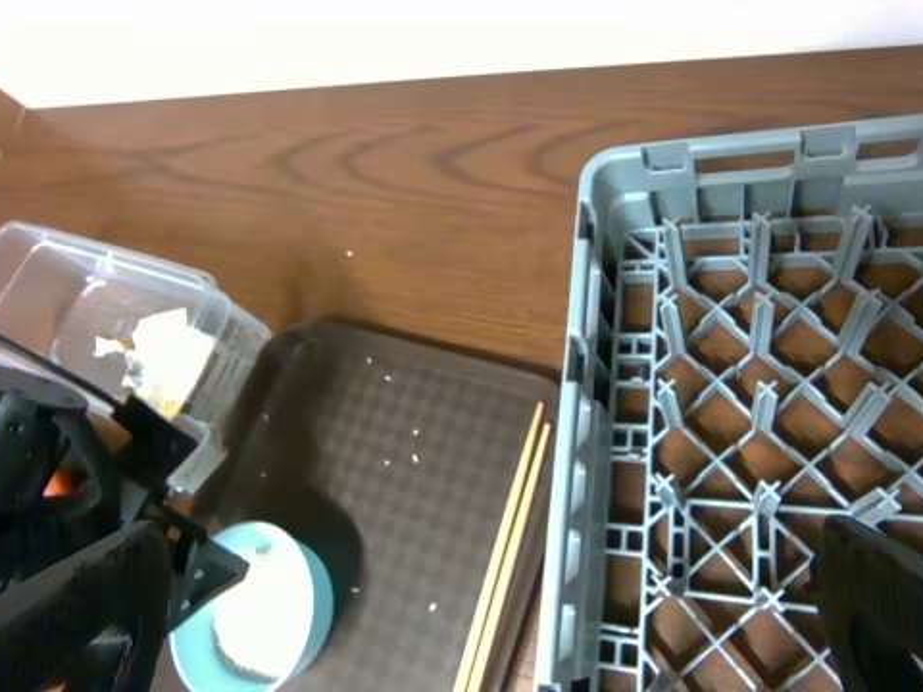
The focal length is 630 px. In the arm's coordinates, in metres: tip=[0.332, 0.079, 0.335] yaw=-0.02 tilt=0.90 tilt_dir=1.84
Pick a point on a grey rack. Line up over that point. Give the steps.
Grey rack: at (841, 327)
Spot straight below the gripper: (680, 612)
Offset right in the image ~ 0.122 m
Offset up in the image ~ 0.172 m
Image right, in the arm's axes = (cos(yaw), sin(yaw)) = (cos(-0.02), sin(-0.02)) = (1.000, -0.020)
Image up, in the arm's axes = (-sin(yaw), cos(yaw)) = (0.020, 1.000)
Move = offset right * image right + offset up * image up = 0.122 * (1.000, -0.020) + 0.172 * (0.020, 1.000) = (0.125, 0.170) m
Target = tip + move = (0.332, 0.079) + (0.125, 0.170) = (0.457, 0.249) m
Length of the move = sqrt(0.125**2 + 0.170**2) = 0.211 m
Lined up to begin with (within 0.02 m)? 0.211 >= 0.02, so no
